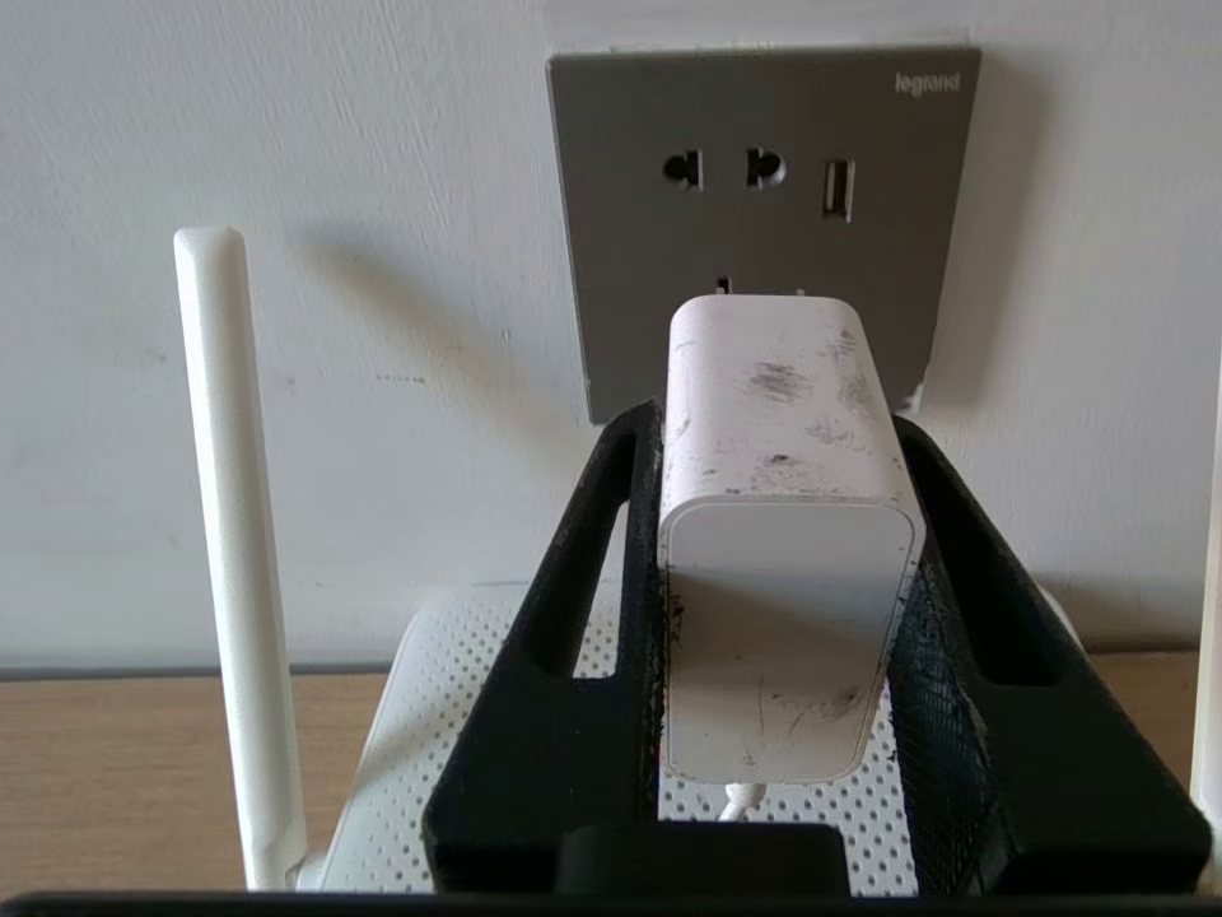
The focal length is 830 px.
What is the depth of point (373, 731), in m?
0.22
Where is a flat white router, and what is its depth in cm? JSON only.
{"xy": [414, 713], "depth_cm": 22.2}
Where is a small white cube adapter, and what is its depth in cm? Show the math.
Location: (784, 561)
Edge pixels: (660, 542), (924, 542)
Span in the image = 924 - 660 = 264 px
True span ~ 3.1 cm
Depth = focal length * true span / span in the image = 830 * 3.1 / 264 = 9.7 cm
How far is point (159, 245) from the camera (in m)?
0.19
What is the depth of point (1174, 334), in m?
0.21
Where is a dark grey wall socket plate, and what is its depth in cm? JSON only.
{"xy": [764, 167], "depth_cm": 17.5}
